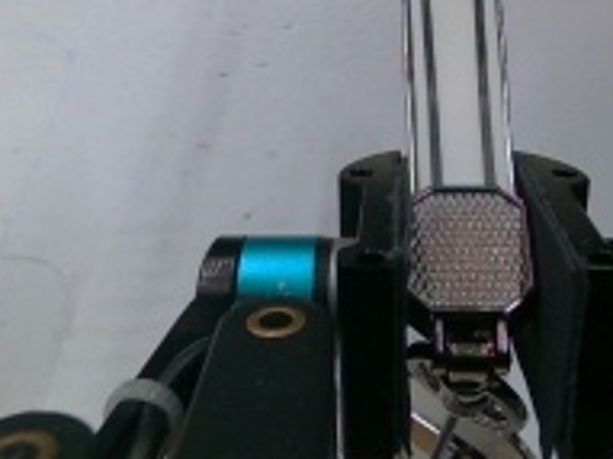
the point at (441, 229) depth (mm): 97
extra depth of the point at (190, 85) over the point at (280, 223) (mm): 47
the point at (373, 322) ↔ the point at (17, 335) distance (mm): 236
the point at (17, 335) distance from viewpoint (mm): 283
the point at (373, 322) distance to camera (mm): 80
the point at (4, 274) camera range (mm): 299
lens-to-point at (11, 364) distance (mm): 278
